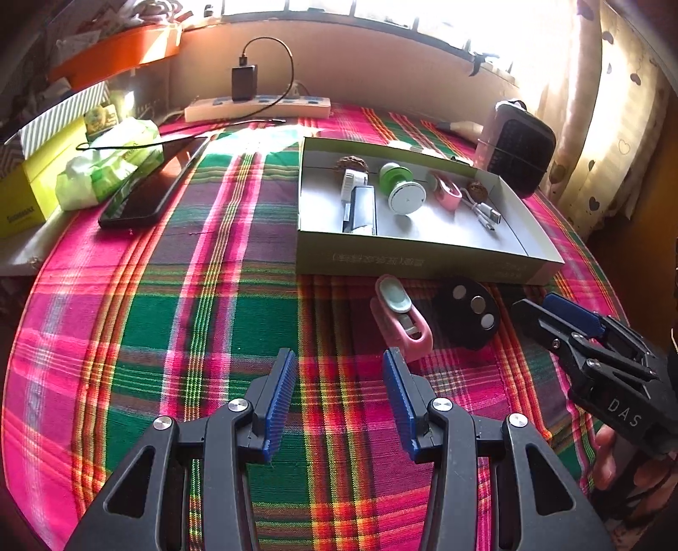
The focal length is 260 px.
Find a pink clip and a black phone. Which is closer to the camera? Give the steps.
Pink clip: at (398, 320), depth: about 13.4 cm
Black phone: at (140, 201), depth: about 18.3 cm
Depths: 13.4 < 18.3
Closer: pink clip
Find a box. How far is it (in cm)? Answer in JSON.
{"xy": [432, 243], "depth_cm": 14.7}
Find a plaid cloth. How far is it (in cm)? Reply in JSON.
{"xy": [165, 318], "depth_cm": 13.1}
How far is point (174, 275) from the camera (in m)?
0.149
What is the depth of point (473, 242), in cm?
21.8
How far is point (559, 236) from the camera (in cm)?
28.9
